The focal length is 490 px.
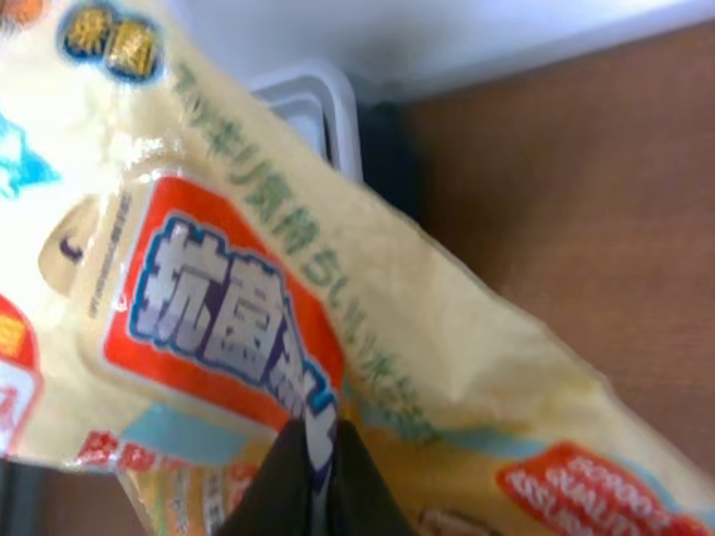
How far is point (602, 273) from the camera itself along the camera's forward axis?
8.36 inches

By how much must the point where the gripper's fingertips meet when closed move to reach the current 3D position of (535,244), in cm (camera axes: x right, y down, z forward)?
(8.9, -4.5, 13.5)

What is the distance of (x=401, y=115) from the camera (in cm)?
27.7

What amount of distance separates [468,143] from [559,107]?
0.044m

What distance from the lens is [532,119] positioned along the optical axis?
23.8cm

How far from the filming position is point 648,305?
20.1 cm

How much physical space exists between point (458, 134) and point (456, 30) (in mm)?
50

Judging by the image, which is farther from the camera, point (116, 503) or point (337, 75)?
point (116, 503)

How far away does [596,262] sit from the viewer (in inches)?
8.42

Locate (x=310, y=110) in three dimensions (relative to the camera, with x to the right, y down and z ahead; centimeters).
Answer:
(-2.1, -6.8, 20.7)

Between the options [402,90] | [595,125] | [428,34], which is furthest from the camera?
[402,90]

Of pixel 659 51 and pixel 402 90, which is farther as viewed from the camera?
pixel 402 90

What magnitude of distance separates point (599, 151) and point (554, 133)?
0.022 metres

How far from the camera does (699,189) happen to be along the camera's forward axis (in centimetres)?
19.7

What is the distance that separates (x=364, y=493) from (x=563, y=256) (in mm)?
185

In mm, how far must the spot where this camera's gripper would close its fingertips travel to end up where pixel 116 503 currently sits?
401

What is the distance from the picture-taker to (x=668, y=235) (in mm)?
201

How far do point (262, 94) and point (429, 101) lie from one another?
9.9cm

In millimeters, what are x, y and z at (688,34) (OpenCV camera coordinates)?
(133, -94, 206)

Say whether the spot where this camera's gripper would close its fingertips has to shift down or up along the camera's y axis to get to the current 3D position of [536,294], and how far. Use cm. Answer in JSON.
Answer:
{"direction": "up", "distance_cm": 2.3}

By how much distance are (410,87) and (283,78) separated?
0.284 feet

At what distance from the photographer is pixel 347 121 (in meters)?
0.203

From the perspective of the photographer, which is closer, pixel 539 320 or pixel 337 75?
pixel 337 75

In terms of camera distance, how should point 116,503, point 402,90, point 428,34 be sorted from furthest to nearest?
point 116,503
point 402,90
point 428,34

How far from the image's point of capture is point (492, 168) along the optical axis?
245mm

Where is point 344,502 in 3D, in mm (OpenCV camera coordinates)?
(-2, 30, 63)

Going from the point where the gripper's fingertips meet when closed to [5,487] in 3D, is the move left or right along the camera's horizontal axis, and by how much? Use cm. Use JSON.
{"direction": "left", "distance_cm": 35.6}
